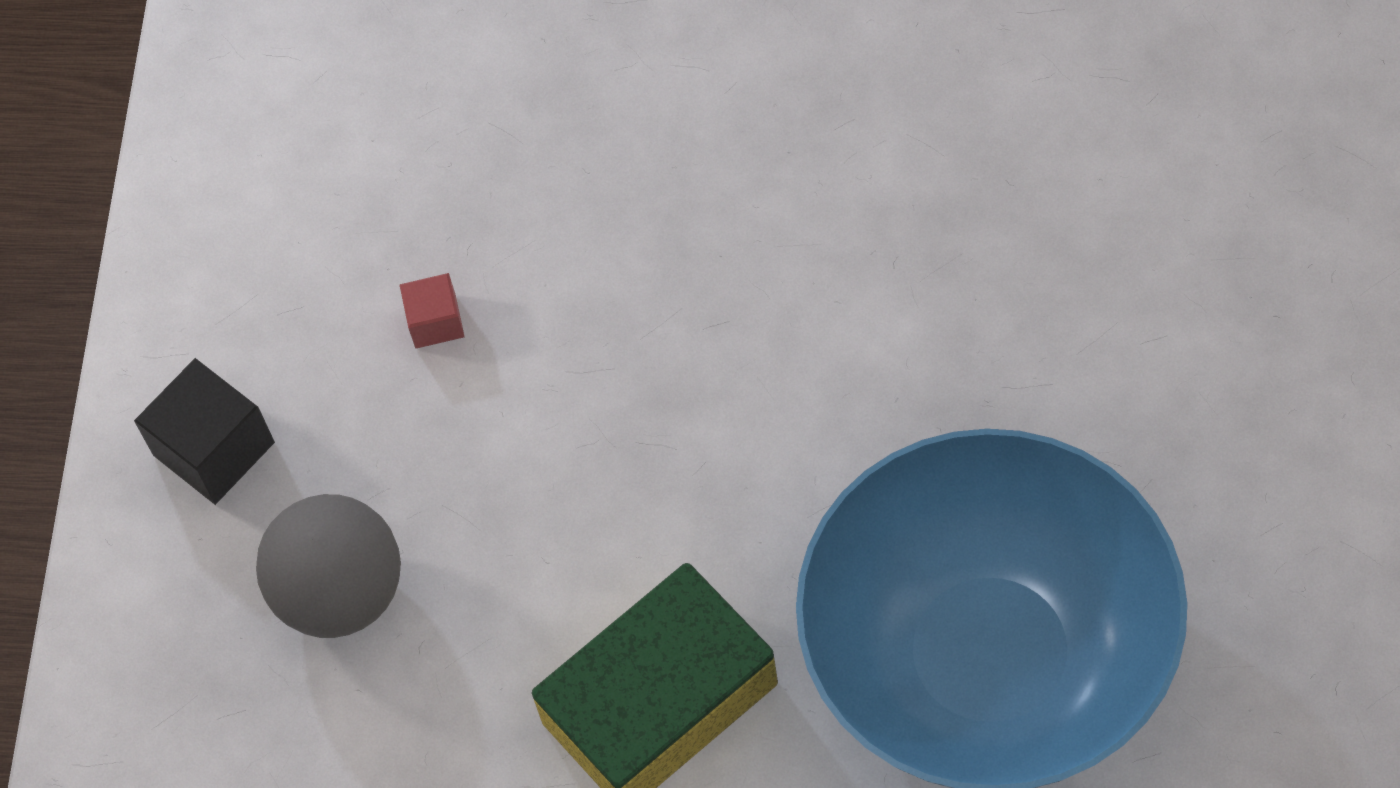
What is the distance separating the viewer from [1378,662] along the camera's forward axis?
4.778ft

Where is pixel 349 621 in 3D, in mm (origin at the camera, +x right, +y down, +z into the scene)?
(-161, 104, 1461)

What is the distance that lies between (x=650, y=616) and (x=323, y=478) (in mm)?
191

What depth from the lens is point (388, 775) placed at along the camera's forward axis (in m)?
1.47

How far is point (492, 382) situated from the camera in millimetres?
1552

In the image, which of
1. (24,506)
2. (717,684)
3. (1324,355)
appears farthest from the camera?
(24,506)

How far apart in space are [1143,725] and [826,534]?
0.550 feet

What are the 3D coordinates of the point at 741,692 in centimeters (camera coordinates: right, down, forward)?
(1.9, 13.5, 144.3)

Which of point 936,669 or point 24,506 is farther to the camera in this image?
point 24,506

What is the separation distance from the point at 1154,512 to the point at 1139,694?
82mm

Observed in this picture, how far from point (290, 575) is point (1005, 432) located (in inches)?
13.08

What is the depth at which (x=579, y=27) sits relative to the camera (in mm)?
1637

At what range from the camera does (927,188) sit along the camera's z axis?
1.58m

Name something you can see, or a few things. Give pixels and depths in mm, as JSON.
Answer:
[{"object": "ball", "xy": [328, 566], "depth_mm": 1447}, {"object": "sponge", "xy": [656, 684], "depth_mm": 1435}]

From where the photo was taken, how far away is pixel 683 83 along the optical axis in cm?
161.8

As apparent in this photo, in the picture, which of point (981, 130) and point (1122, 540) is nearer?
point (1122, 540)

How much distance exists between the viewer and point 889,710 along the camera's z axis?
57.08 inches

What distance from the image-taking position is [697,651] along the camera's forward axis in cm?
144.0
